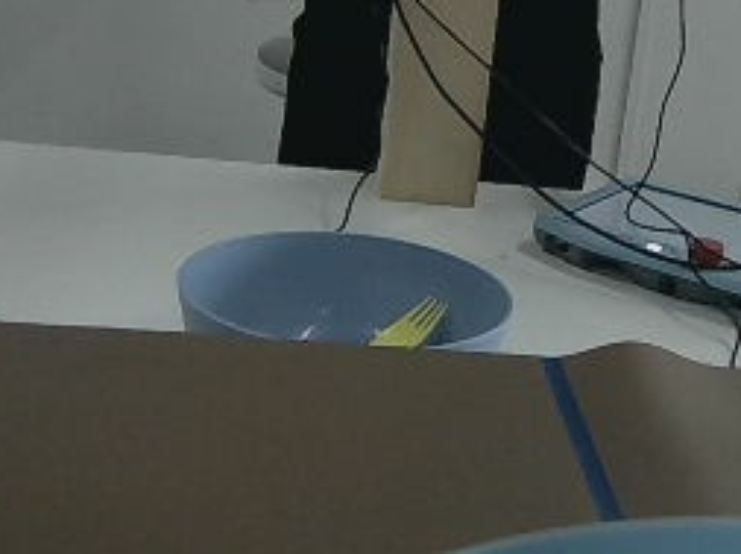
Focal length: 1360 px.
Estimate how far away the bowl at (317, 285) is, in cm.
79.7
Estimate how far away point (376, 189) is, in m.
1.301
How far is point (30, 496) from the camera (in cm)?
50.8
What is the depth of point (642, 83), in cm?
268.9
